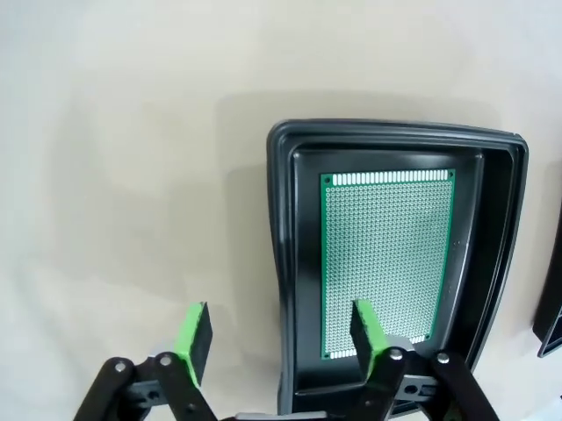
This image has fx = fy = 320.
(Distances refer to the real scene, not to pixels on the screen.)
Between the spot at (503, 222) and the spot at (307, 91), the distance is 0.131 m.
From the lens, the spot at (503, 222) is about 0.150 m away.
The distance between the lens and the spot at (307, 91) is 0.147 m.
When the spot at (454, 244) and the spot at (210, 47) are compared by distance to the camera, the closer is the spot at (210, 47).
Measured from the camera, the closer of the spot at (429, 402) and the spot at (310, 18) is the spot at (429, 402).
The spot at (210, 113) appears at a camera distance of 0.145 m.
